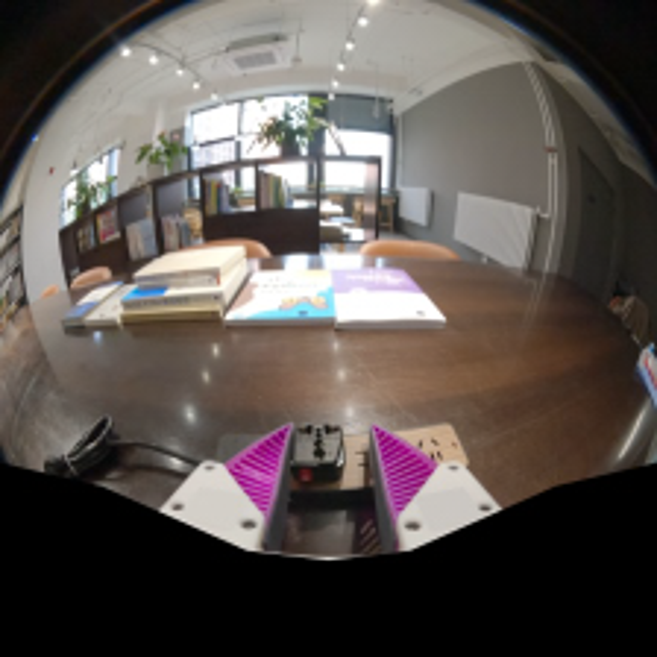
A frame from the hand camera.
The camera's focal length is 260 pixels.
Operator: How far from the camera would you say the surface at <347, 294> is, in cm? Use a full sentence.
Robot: The z-distance from the camera to the surface at <347, 294> is 50 cm.
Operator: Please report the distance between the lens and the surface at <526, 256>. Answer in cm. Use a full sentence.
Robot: The distance between the lens and the surface at <526, 256> is 194 cm.
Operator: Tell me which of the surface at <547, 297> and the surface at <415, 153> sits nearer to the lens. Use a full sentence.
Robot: Depth-wise, of the surface at <547, 297> and the surface at <415, 153>, the nearer is the surface at <547, 297>.
